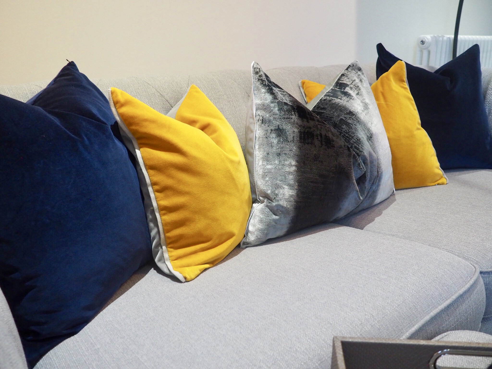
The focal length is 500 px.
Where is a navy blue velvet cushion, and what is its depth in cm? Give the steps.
Position in the image: (450, 108)
Opposite edges: (380, 43), (484, 167)
Size in pixels = √((484 - 380)² + (167 - 43)²) = 162 px
Actual size ≈ 56.9 cm
Depth = focal length · actual size / size in pixels = 500 · 56.9 / 162 = 175.6 cm
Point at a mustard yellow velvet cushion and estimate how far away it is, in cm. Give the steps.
Position in the image: (187, 179)
Opposite edges: (172, 110), (211, 265)
Size in pixels = √((211 - 172)² + (265 - 110)²) = 160 px
Actual size ≈ 35.6 cm
Depth = focal length · actual size / size in pixels = 500 · 35.6 / 160 = 111.2 cm
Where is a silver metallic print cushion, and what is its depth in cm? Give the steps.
Position in the image: (294, 166)
Opposite edges: (257, 64), (310, 224)
Size in pixels = √((310 - 257)² + (224 - 64)²) = 169 px
Actual size ≈ 42.8 cm
Depth = focal length · actual size / size in pixels = 500 · 42.8 / 169 = 126.6 cm
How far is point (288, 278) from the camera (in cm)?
106.6
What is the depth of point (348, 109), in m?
1.413
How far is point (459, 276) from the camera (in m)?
1.115
